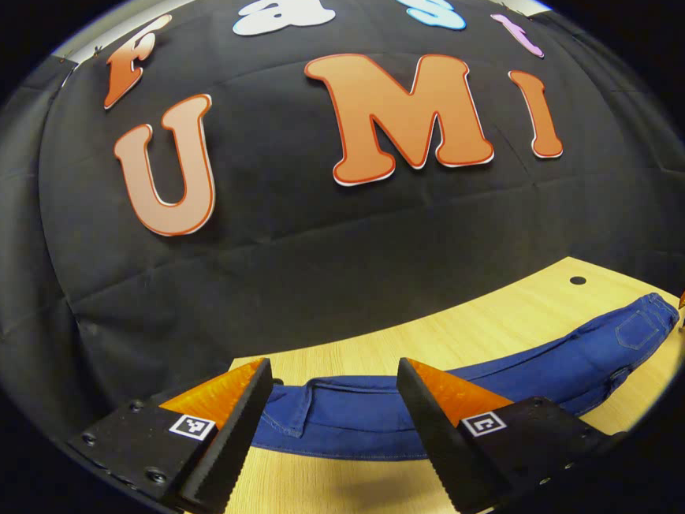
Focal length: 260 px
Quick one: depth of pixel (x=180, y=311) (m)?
0.541 m
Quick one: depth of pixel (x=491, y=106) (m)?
0.399 m
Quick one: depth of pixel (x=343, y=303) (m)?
0.584 m
